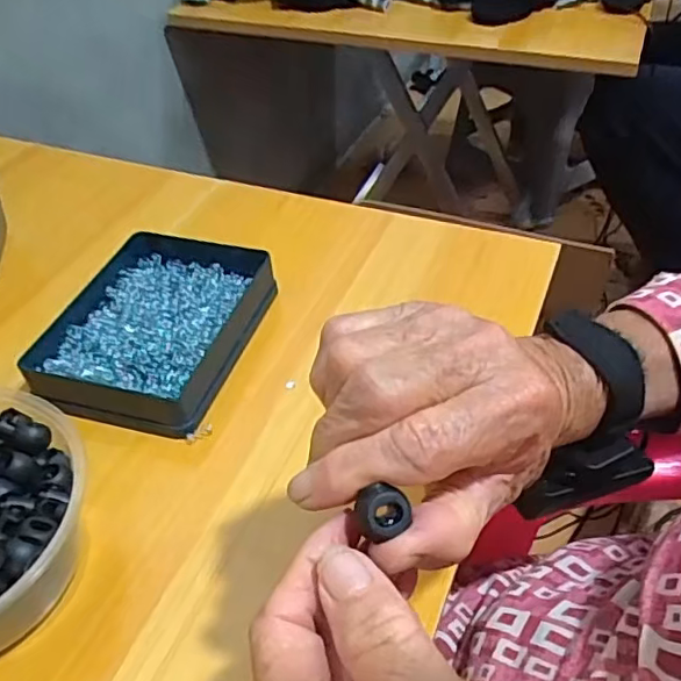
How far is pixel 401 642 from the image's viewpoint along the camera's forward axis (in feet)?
0.536

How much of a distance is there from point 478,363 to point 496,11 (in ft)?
2.690

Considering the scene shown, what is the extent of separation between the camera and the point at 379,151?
5.497 feet

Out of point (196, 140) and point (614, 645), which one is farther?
point (196, 140)

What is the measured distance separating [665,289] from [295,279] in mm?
245

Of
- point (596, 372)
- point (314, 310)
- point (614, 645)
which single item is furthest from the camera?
point (314, 310)

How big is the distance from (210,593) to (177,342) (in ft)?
0.565

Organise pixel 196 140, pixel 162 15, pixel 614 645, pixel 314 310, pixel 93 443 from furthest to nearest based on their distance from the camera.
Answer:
pixel 196 140, pixel 162 15, pixel 314 310, pixel 93 443, pixel 614 645

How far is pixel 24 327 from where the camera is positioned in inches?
19.55

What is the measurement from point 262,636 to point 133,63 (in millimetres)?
870

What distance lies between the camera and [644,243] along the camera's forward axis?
1.090 metres

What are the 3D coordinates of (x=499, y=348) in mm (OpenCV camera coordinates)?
(53, 3, 220)

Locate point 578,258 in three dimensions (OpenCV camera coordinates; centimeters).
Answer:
(30.0, -10.1, 83.5)

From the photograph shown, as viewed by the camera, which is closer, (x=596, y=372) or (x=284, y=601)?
(x=284, y=601)

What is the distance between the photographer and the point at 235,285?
1.505 ft

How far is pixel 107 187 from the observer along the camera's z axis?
1.964 feet

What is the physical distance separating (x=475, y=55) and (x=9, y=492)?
73.1cm

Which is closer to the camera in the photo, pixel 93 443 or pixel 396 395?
pixel 396 395

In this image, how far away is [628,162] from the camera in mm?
929

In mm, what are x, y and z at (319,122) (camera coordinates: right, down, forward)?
(-41, -438, 1405)

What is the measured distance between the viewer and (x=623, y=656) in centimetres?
24.7

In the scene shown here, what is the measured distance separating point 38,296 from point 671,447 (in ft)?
1.478

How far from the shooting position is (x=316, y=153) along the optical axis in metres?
1.474
